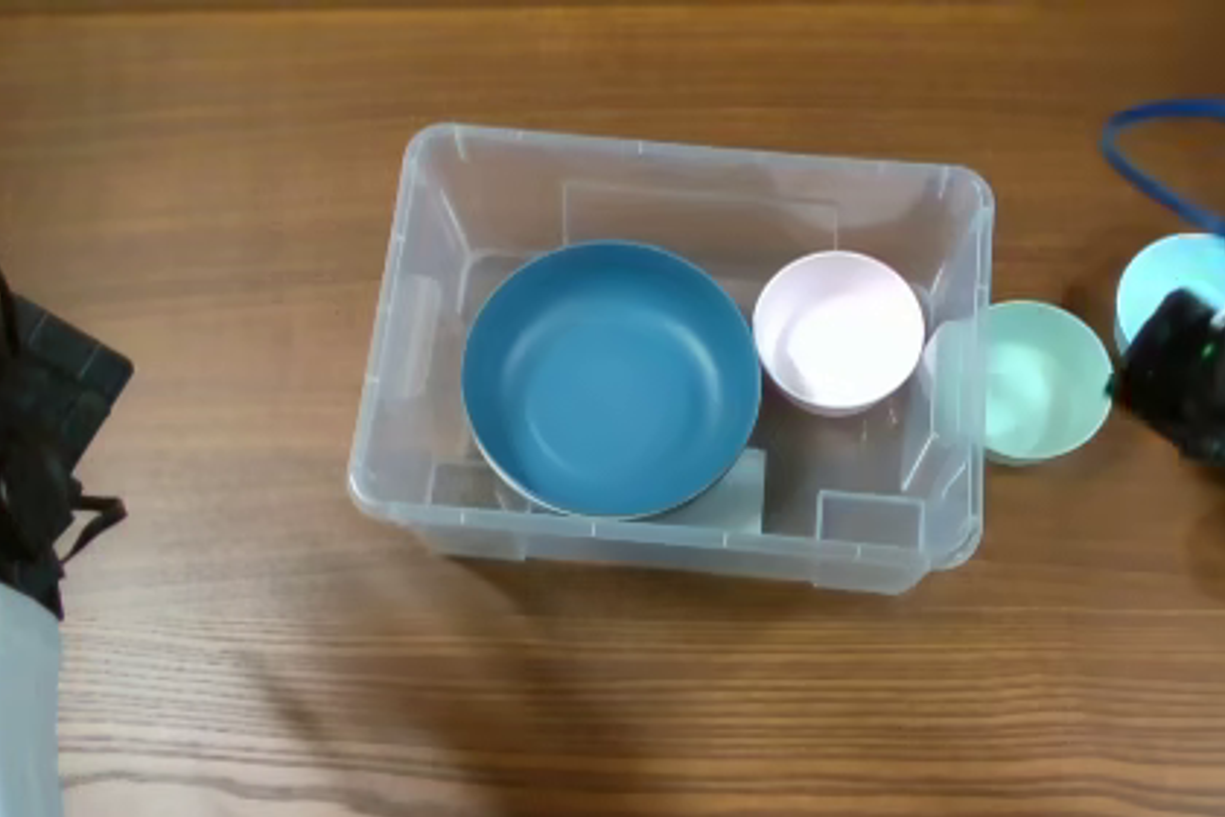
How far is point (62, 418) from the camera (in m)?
0.621
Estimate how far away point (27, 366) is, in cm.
61.0
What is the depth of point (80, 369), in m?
0.639
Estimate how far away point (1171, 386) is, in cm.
73.3
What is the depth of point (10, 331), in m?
0.627
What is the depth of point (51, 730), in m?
0.458
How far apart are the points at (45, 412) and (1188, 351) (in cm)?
58.2
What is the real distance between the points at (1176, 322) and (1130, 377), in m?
0.040
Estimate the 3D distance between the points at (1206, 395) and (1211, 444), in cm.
5.2
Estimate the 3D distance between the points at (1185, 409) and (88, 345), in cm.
56.3
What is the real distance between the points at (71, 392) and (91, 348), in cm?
3.0
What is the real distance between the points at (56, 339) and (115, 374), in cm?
3.0
